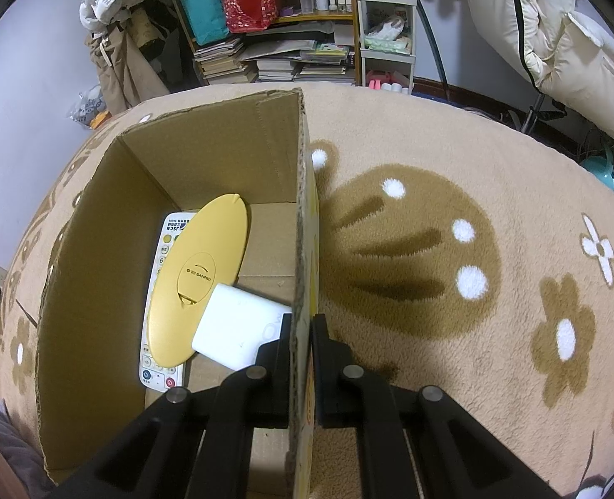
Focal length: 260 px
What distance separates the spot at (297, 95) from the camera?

approximately 5.0 inches

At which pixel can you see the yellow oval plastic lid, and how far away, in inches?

(198, 279), 6.9 inches

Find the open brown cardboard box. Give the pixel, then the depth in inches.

(95, 271), 5.1 inches

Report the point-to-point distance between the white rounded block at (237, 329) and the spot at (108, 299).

approximately 3.9 inches

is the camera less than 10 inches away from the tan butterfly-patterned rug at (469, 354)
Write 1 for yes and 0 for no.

1

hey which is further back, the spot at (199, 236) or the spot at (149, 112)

the spot at (149, 112)

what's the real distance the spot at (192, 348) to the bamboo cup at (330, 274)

bamboo cup not visible

